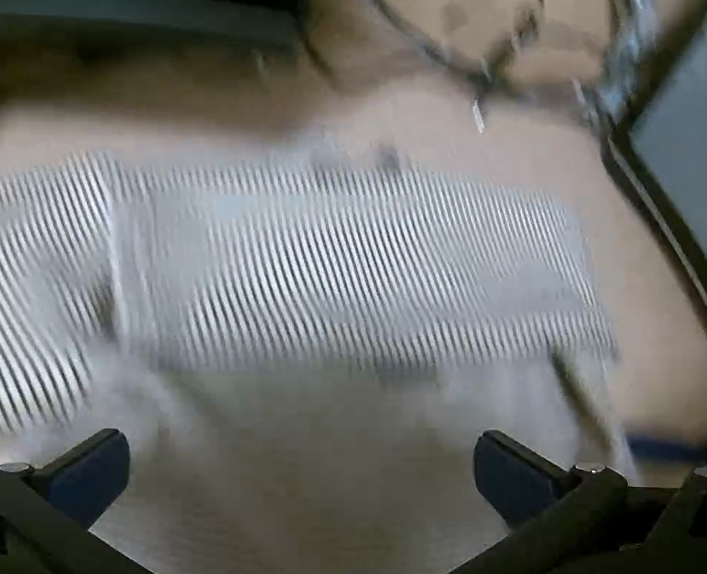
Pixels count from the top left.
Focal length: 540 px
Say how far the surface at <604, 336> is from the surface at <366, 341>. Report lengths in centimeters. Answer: roughly 16.0 centimeters
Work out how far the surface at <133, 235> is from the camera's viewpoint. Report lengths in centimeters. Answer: The depth is 22.8 centimeters.
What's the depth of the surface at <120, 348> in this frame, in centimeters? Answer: 20.3 centimeters.
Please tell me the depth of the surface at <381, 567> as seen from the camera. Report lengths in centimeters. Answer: It's 18.7 centimeters away.
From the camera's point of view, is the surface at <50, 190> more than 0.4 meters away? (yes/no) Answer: no
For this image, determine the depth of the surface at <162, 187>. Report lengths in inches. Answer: About 10.0 inches from the camera.
